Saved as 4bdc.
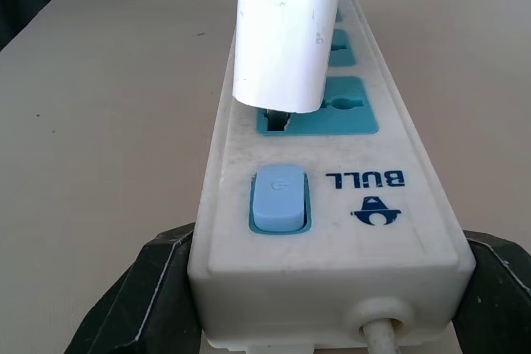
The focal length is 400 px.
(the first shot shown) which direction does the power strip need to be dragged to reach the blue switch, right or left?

left

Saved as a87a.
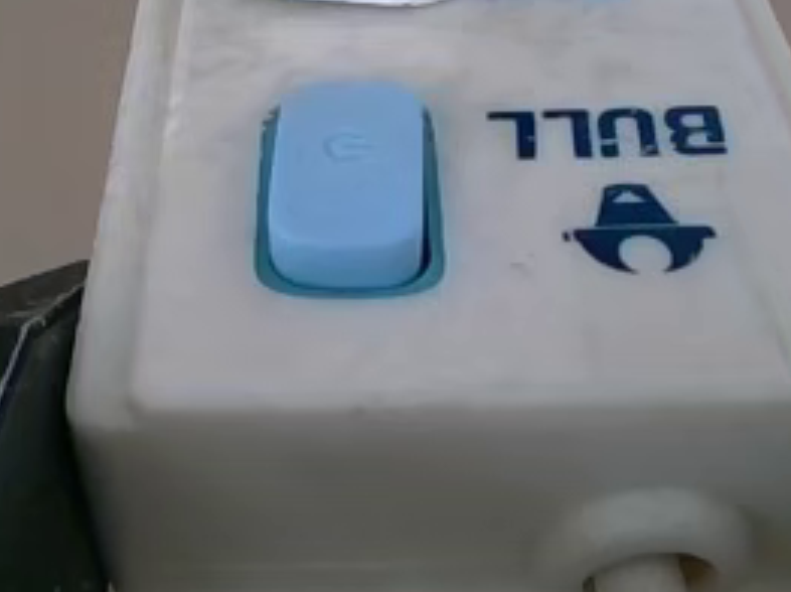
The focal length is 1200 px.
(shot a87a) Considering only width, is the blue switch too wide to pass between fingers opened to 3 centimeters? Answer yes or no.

no

